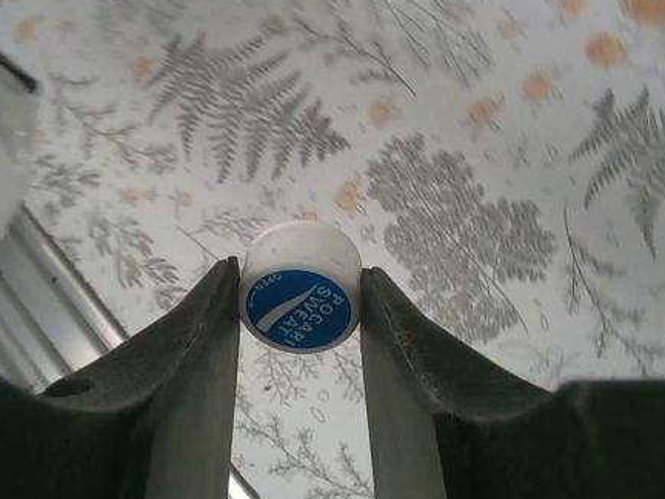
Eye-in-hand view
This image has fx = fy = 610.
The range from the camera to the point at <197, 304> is 11.4 cm.
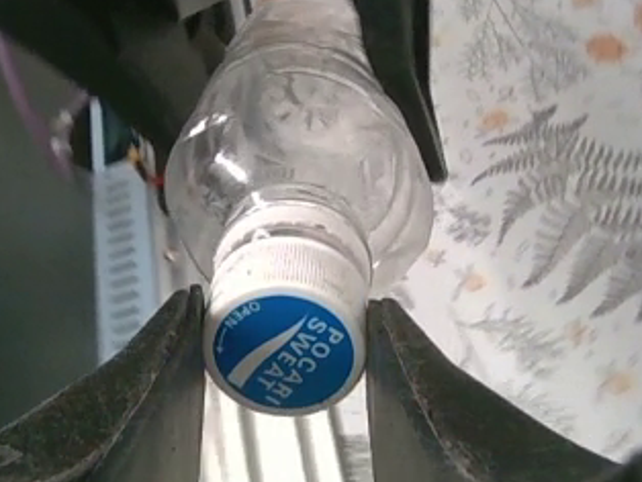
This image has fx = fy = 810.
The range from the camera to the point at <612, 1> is 50.5 cm.
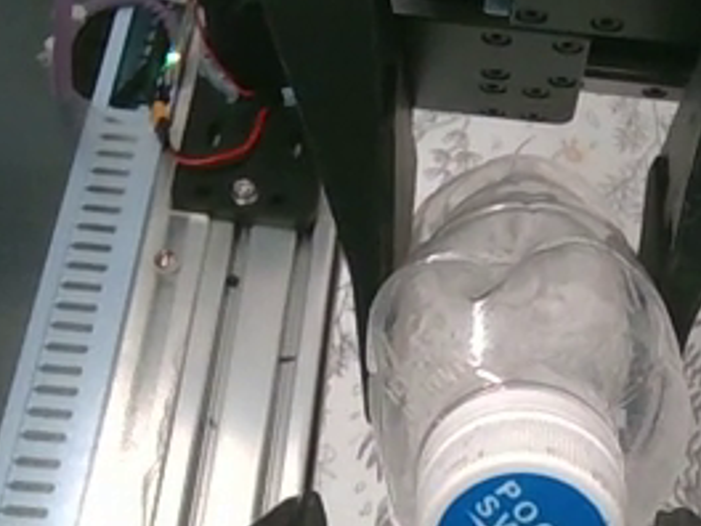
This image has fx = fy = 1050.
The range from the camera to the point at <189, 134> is 54.4 cm.
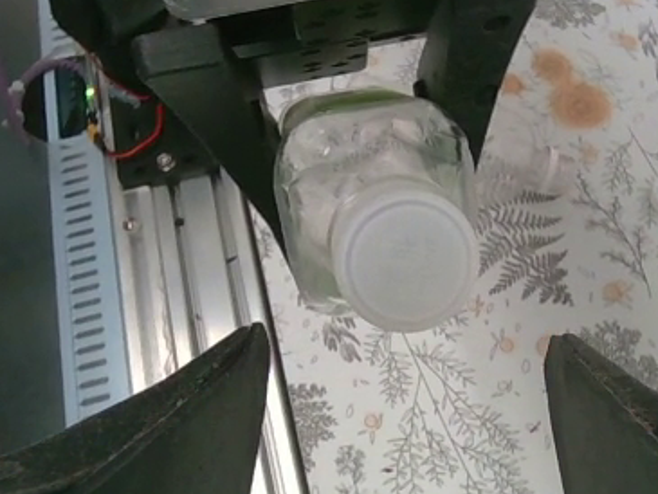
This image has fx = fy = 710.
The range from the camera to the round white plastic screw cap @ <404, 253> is 15.2 cm.
